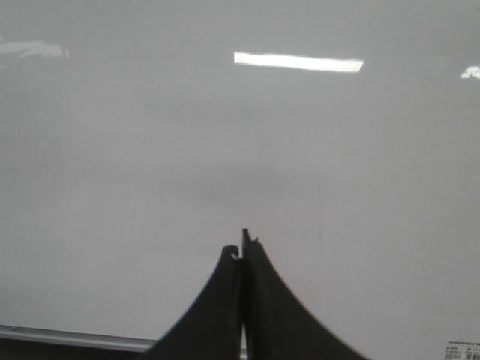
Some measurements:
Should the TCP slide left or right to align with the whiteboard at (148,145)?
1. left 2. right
1.
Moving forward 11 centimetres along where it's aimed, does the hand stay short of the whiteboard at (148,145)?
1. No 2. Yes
2.
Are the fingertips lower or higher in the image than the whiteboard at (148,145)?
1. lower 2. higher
1.
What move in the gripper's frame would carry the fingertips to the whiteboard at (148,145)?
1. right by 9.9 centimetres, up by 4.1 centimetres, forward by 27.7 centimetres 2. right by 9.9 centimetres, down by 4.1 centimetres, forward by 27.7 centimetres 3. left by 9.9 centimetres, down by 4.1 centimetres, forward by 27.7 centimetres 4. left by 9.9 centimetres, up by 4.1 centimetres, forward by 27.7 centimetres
3.
